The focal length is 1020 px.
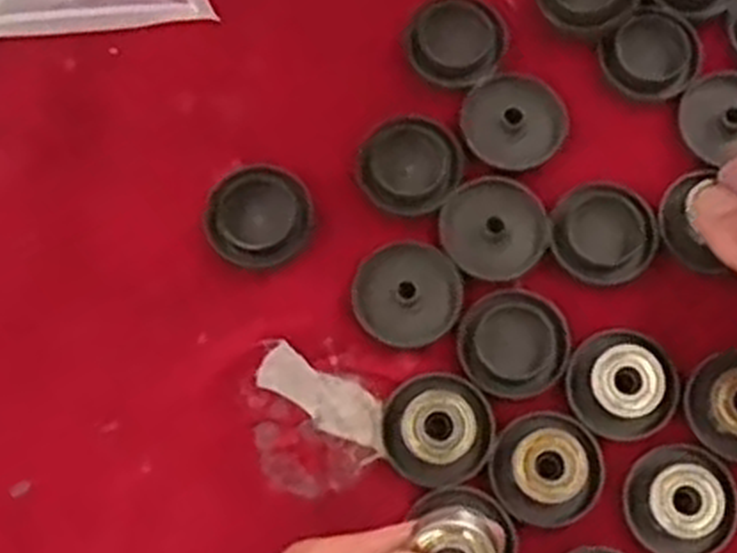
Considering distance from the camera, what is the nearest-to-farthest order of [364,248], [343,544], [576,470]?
1. [343,544]
2. [576,470]
3. [364,248]

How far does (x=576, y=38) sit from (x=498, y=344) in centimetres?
10.6

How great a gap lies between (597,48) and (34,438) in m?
0.216

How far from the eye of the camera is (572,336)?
1.015 ft

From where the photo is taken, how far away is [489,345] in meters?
0.309

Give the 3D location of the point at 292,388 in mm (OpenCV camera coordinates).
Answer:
(-23, 34, 308)

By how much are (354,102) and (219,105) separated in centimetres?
4.4

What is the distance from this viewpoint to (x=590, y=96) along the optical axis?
331 mm

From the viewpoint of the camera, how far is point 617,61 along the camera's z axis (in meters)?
0.332

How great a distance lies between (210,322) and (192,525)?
0.202ft

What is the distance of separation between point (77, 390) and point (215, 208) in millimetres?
70

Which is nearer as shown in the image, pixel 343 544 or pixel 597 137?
pixel 343 544

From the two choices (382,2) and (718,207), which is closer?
(718,207)

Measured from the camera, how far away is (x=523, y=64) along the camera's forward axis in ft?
1.097

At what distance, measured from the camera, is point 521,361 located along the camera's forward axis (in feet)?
1.006

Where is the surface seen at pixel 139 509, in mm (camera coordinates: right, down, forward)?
(-67, 69, 299)

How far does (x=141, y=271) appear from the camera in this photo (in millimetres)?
323

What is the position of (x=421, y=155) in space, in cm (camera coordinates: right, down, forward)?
(1.7, -3.8, 32.3)

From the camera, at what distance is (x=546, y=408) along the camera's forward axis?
302mm

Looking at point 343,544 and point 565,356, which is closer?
point 343,544

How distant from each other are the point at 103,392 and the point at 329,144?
0.104 metres

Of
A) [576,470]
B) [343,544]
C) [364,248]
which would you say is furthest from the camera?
[364,248]

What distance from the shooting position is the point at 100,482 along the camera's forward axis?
0.301 m
